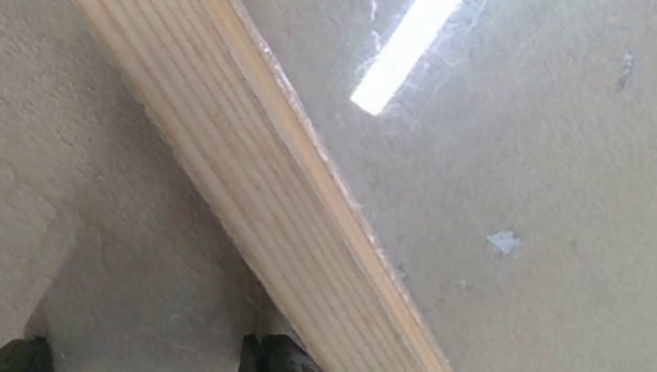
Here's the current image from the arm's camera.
Q1. How far apart are the point at (138, 147) and the point at (160, 326) in real space, point to point?
A1. 3.7 cm

Q2. 9 cm — is the point at (138, 147) closer than that to the camera? True or false?
A2. false

Q3. Work out which of the point at (38, 52) and the point at (178, 328) is closer to the camera.
A3. the point at (38, 52)

Q4. depth of the point at (160, 326)
A4. 14.5 cm

